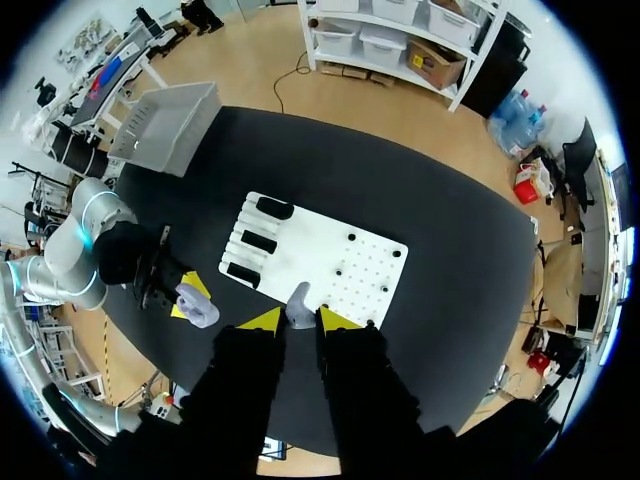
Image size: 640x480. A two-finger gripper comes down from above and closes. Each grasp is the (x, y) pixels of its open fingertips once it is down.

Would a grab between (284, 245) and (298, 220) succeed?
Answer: No

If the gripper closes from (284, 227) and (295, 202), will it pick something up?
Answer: Yes

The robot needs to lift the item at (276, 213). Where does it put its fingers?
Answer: [[272, 223], [283, 198]]

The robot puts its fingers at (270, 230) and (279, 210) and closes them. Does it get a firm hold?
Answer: No

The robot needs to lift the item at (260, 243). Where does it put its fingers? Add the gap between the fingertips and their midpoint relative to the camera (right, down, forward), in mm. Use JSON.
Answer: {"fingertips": [[258, 254], [267, 231]], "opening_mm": 41, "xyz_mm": [-73, 16, 344]}

